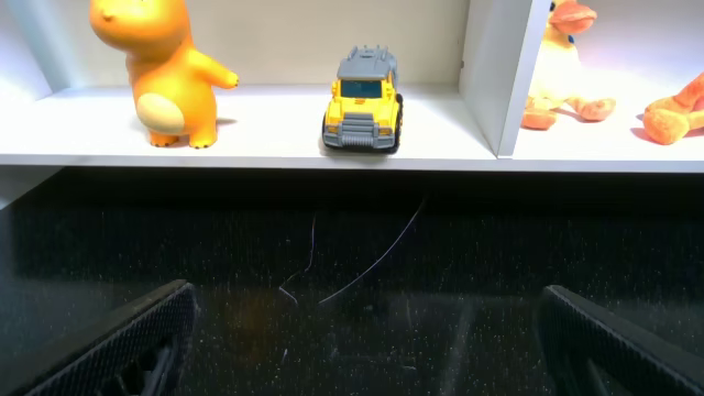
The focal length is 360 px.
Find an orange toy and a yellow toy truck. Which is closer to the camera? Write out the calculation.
Orange toy: pixel (673, 117), depth ≈ 28.3 cm
Yellow toy truck: pixel (363, 120), depth ≈ 25.6 cm
Depths: 25.6 < 28.3
Closer: yellow toy truck
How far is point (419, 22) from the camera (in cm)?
41.5
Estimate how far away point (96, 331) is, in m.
0.071
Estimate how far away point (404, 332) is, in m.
0.264
